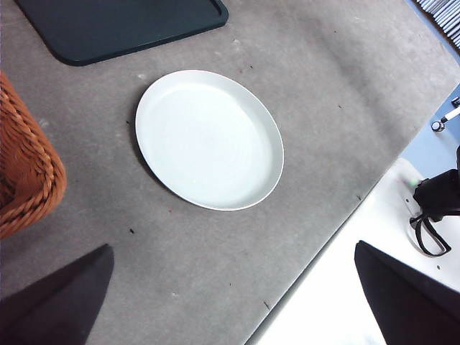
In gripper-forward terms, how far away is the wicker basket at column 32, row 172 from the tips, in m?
0.134 metres
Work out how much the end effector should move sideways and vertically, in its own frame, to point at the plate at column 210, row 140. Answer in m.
Left: 0.032 metres and down: 0.031 metres
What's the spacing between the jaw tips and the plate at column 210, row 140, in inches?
11.2 inches
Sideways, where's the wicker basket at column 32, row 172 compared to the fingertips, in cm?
Left: 15.8 centimetres
